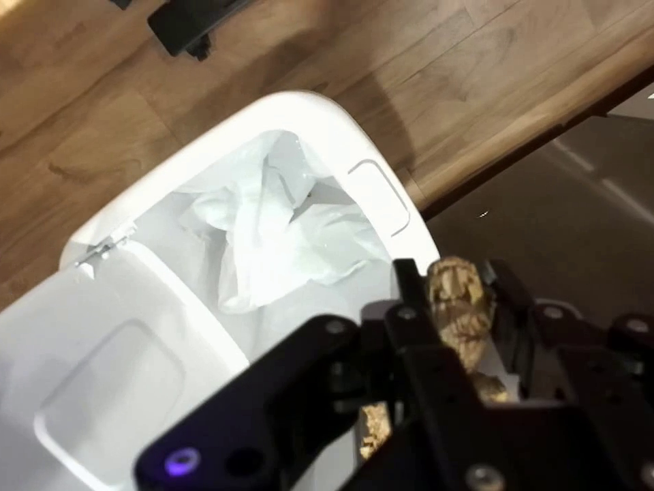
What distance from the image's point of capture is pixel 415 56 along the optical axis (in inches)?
39.68

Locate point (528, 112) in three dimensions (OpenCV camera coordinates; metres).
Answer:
(0.430, -0.284, 1.037)

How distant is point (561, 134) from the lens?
0.95 metres

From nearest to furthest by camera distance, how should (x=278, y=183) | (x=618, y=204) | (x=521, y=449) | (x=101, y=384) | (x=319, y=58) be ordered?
(x=521, y=449)
(x=101, y=384)
(x=618, y=204)
(x=278, y=183)
(x=319, y=58)

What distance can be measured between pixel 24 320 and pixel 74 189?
715 millimetres

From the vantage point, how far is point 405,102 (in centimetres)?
103.4

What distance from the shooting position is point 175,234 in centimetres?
71.3

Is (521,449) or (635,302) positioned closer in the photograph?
(521,449)

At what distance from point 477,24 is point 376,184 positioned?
0.66m

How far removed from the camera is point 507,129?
1.05m

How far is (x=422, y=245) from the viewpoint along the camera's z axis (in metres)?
0.53

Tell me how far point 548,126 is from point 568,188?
347 millimetres

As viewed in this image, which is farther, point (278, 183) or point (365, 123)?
point (365, 123)

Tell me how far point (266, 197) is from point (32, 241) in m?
0.64

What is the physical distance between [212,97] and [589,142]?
2.363 ft

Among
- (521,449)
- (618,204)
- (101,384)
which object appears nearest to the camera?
(521,449)

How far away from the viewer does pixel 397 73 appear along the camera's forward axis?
3.340 ft

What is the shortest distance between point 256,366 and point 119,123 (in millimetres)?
1042

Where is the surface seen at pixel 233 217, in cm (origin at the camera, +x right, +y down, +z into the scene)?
(-14.0, -4.3, 76.8)

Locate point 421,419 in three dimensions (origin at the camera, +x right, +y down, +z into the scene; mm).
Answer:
(16, 30, 84)

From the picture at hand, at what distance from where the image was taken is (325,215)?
29.97 inches

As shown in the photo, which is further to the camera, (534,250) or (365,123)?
(365,123)

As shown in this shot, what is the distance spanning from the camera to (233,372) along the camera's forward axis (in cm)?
63.3
